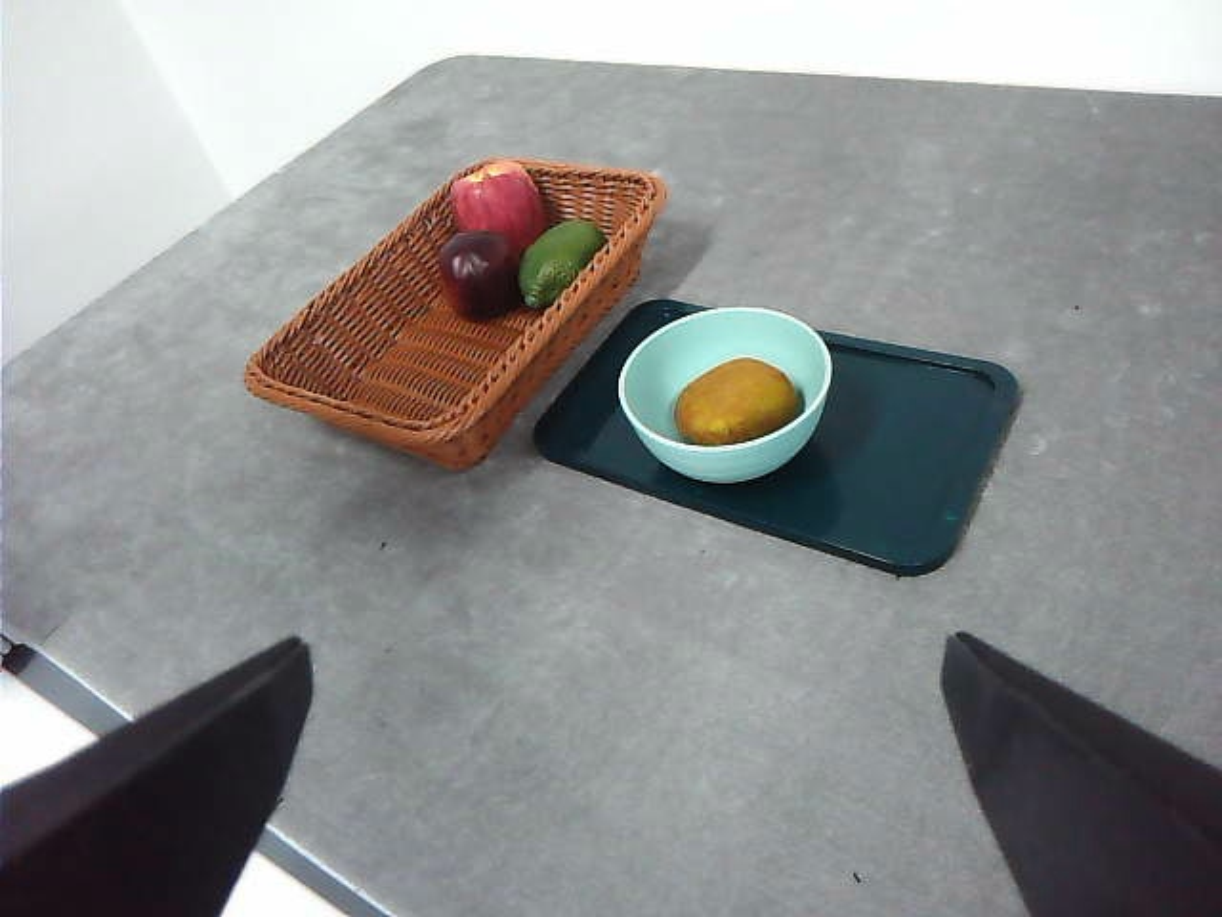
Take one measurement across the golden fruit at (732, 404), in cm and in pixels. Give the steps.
Real size ~ 6.8 cm
Edges: (681, 431), (786, 378)
Size in the image = sqrt((786 - 681)**2 + (431 - 378)**2) = 118 px
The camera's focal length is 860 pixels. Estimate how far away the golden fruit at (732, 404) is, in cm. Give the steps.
Distance from the camera = focal length * real size / size in the image = 860 * 6.8 / 118 = 49.6 cm
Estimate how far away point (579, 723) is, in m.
0.419
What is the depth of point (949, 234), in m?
0.626
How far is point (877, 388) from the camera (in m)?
0.532
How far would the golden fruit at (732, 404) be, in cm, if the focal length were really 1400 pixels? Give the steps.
Distance from the camera = focal length * real size / size in the image = 1400 * 6.8 / 118 = 80.7 cm
